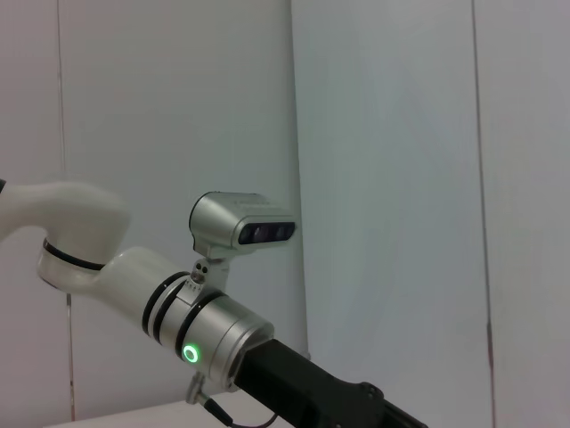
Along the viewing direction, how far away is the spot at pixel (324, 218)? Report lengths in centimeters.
Around 86.6cm.
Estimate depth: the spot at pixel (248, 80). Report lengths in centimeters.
Around 87.0cm.
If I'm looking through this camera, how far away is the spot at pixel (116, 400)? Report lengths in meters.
Around 0.782m.
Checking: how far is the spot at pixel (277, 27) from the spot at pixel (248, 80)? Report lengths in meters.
Around 0.105m.
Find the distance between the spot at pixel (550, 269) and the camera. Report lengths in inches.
Around 20.6in.
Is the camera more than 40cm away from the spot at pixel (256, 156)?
Yes.
